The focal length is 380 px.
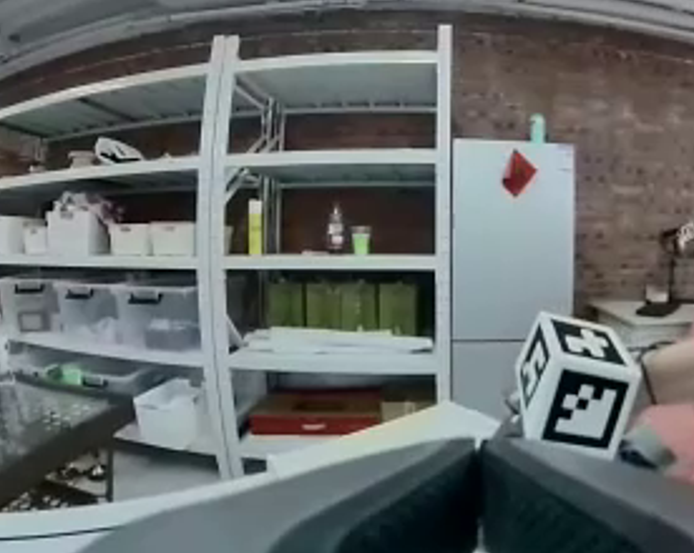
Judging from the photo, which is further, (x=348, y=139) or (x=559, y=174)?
(x=348, y=139)

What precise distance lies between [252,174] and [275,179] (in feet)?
0.63

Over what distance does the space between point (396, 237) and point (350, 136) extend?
64.7 cm

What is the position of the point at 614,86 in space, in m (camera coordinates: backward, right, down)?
(-1.781, 1.587, -1.205)

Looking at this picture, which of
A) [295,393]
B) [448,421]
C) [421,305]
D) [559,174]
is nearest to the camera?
[448,421]

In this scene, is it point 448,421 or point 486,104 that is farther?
point 486,104

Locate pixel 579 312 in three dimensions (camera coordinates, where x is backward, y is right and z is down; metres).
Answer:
(-1.955, 1.352, 0.237)

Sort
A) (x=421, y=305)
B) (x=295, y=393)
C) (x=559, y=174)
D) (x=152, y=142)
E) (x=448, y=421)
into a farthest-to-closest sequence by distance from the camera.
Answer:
(x=152, y=142) > (x=295, y=393) > (x=421, y=305) > (x=559, y=174) > (x=448, y=421)

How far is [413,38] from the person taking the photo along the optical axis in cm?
205.5

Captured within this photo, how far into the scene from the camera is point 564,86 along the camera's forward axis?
186.5cm

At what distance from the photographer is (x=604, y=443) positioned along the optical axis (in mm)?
205

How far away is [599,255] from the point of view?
1905 millimetres

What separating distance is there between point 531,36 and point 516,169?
122.0 centimetres

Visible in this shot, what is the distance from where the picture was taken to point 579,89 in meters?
1.84

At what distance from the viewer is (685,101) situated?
1661 millimetres

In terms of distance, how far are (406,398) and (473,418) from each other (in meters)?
1.40

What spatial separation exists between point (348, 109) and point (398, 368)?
57.80 inches

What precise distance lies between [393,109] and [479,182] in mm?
886

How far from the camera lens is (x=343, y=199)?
2.20 metres

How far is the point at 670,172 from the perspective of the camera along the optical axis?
174.3cm

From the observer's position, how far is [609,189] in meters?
1.86

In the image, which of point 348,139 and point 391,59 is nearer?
point 391,59

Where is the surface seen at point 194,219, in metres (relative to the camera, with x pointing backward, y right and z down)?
(-2.416, -0.953, -0.338)
